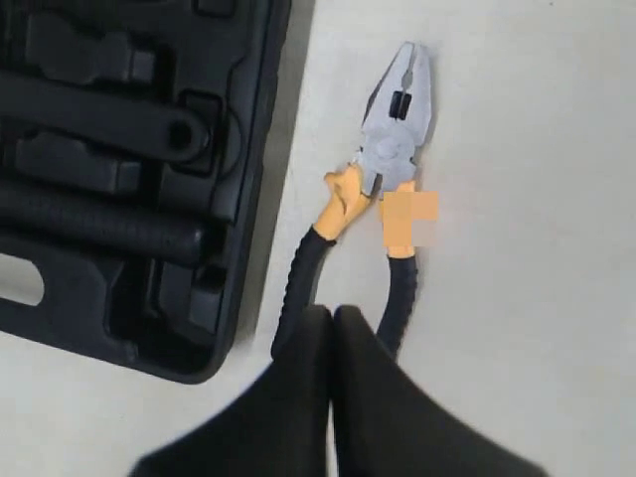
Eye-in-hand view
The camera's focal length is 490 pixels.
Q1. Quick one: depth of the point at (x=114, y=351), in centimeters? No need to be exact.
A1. 22 centimeters.

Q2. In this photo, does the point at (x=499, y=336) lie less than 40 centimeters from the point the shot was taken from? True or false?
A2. True.

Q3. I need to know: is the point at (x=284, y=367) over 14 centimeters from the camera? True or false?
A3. False.

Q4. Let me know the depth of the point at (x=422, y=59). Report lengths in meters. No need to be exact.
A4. 0.19 meters.

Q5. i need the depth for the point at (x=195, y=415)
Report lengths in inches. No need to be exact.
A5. 10 inches.

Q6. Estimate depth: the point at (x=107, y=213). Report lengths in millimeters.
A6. 215 millimeters.

